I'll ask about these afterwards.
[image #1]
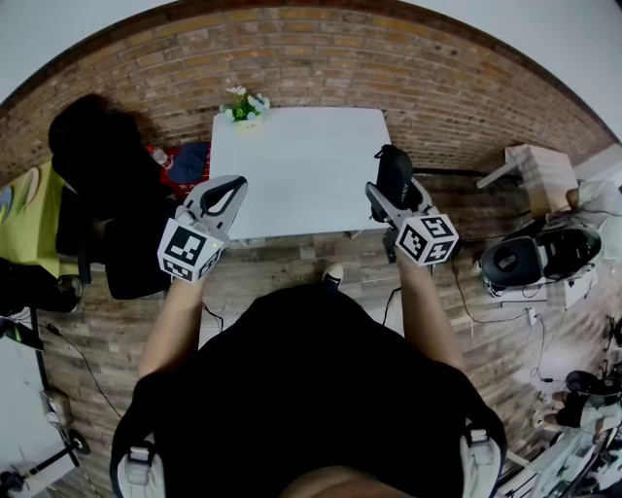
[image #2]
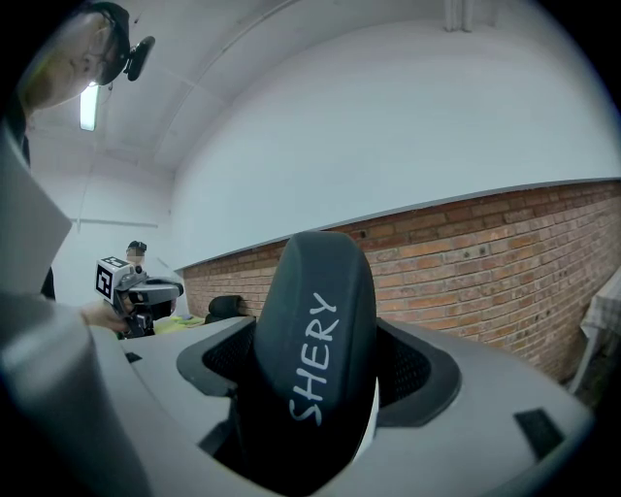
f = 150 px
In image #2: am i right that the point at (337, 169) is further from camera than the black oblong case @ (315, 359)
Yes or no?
Yes
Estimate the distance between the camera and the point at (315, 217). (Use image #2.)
63.4 cm
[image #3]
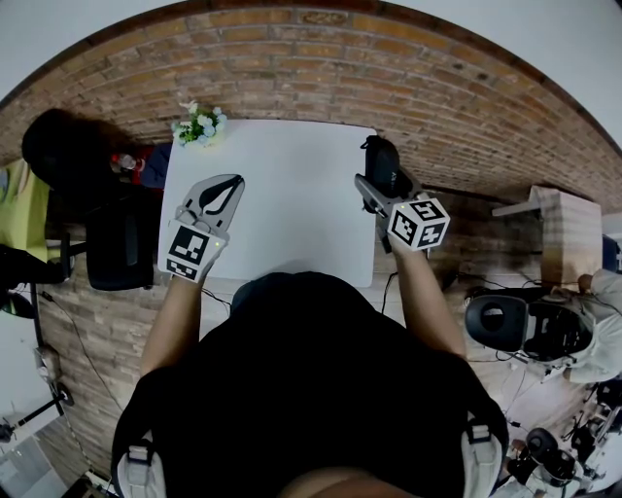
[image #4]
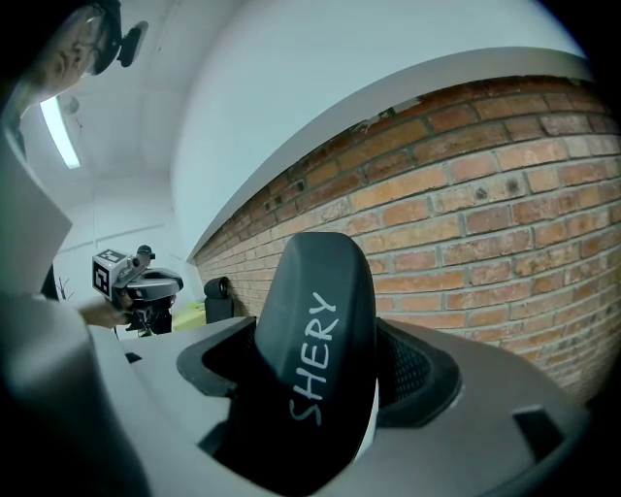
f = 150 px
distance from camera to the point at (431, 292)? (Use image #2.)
52.8 cm
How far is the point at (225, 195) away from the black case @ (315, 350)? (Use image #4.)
62.4 cm
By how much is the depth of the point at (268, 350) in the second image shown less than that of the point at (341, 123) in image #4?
19.4 cm
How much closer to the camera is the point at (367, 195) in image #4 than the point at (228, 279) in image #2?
83.5 cm
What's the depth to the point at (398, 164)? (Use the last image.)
28.2 cm
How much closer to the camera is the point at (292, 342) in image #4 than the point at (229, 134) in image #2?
95.0 cm
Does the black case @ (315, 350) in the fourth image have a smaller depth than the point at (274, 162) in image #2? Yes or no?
Yes
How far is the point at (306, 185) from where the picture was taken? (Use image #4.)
45.0 cm
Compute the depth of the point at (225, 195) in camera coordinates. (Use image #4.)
51.6 cm
